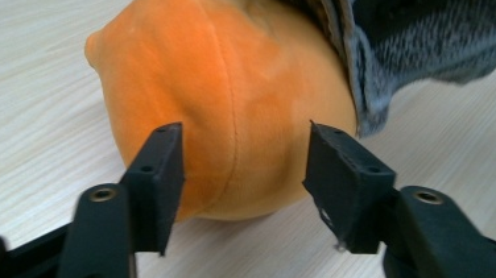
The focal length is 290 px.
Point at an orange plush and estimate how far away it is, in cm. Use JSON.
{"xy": [213, 59], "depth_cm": 9.0}
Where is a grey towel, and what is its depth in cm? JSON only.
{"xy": [442, 46], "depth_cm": 12.1}
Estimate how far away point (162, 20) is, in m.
0.096
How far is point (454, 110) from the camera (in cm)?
23.0
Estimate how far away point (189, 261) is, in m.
0.156
